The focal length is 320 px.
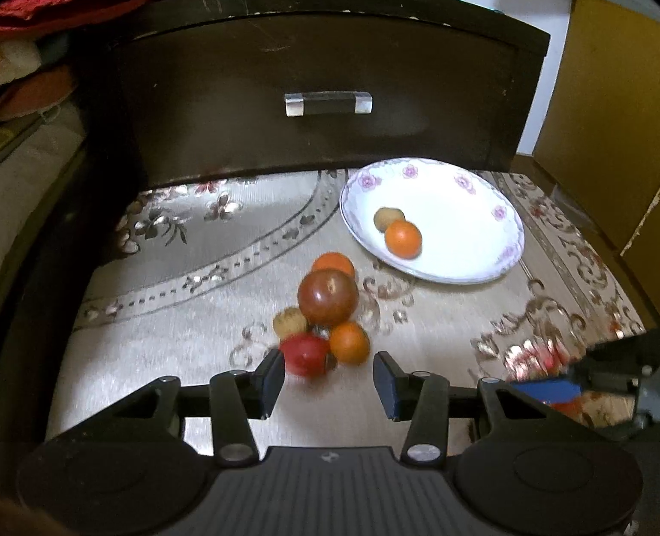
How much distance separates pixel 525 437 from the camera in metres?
0.053

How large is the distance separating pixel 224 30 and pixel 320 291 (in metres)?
0.260

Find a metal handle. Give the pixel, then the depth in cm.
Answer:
(329, 103), 29.2 cm

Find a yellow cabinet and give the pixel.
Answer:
(610, 115)

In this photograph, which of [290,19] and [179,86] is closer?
[290,19]

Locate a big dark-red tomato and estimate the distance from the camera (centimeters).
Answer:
(327, 298), 20.3 centimeters

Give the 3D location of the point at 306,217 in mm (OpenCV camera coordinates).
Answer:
(-24, -51, 319)

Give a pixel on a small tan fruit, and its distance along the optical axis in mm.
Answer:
[289, 323], 213 mm

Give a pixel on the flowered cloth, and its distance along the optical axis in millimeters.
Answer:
[176, 260], 275 millimeters

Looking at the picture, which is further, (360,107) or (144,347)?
(360,107)

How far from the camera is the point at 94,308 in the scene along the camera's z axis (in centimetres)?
23.1

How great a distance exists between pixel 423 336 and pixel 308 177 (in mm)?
221

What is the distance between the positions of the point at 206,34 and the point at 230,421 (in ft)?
1.044

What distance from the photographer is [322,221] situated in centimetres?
31.6

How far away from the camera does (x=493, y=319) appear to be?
240 mm

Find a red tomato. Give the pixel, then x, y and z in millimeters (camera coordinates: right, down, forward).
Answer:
(305, 355), at (-15, 55, 194)

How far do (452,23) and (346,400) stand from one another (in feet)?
1.197

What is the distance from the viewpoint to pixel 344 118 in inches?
12.70

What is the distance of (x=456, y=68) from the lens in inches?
11.16

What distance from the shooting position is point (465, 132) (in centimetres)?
34.8

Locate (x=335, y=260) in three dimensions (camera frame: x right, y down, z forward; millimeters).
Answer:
(4, -6, 246)

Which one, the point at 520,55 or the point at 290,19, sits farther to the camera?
the point at 520,55

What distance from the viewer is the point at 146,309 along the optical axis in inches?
9.31
